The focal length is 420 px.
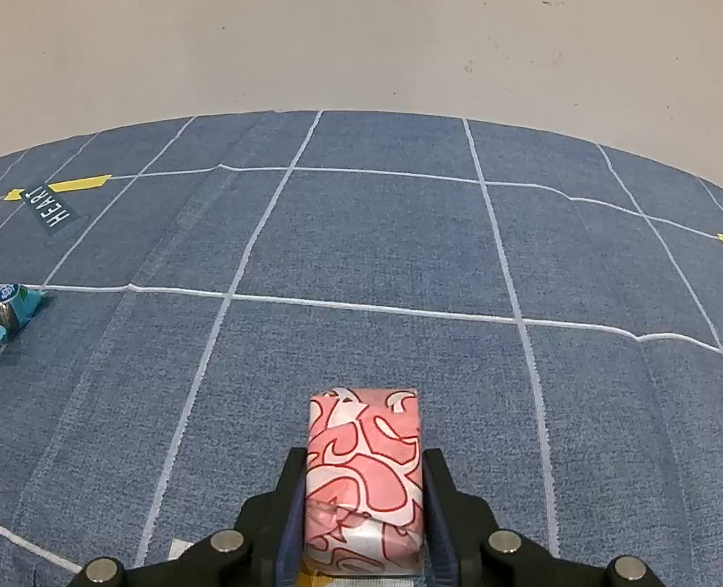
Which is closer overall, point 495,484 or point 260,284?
point 495,484

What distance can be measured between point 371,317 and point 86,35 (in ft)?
1.402

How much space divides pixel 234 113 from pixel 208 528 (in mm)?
363

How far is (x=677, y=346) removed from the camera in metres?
0.159

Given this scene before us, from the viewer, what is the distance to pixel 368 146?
0.970 ft

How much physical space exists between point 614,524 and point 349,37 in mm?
371

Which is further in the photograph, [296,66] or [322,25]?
[296,66]

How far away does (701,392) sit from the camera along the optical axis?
0.456 feet

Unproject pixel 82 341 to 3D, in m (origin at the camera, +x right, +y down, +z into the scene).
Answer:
(-0.126, 0.018, 0.160)

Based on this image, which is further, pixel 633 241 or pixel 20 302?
pixel 633 241

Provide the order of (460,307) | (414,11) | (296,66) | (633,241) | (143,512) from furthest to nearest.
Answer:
(296,66) > (414,11) > (633,241) > (460,307) > (143,512)

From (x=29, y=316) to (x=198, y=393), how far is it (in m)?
0.121

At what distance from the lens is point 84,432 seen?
12.7 centimetres

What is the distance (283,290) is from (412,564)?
0.124 m

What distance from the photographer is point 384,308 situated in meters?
0.173

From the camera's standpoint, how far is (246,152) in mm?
295

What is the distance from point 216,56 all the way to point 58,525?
37.8cm

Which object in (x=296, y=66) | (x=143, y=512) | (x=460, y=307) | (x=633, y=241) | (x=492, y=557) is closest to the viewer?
(x=492, y=557)

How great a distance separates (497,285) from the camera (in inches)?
7.31

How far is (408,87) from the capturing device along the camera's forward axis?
33.7cm

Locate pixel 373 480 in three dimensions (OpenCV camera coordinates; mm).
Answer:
(3, 46, 96)

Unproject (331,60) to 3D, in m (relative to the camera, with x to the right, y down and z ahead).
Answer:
(-0.026, -0.205, 0.329)

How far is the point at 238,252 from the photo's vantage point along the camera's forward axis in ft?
0.665
